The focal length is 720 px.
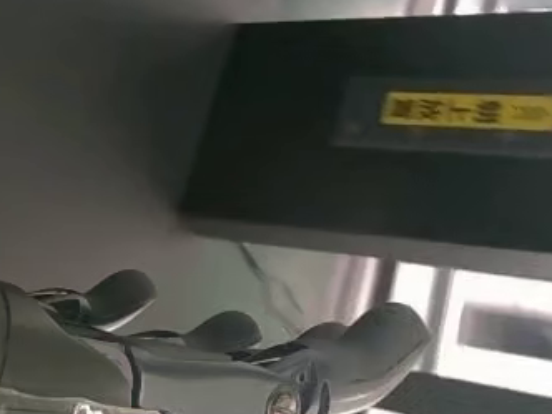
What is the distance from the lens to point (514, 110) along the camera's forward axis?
1.240ft

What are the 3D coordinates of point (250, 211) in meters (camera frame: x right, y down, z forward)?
(-0.016, 0.002, 0.421)

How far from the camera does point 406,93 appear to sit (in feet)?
1.34

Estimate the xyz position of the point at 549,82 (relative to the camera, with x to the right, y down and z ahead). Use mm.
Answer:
(142, -66, 377)

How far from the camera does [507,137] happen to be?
374 mm

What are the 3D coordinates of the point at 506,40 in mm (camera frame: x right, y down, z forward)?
(127, -92, 397)

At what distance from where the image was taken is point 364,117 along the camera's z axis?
0.41 m

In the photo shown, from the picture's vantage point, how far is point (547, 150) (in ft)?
1.19

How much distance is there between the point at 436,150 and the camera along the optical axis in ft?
1.27

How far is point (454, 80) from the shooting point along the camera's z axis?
39.9 centimetres

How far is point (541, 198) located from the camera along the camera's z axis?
356 mm

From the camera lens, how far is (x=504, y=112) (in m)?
0.38
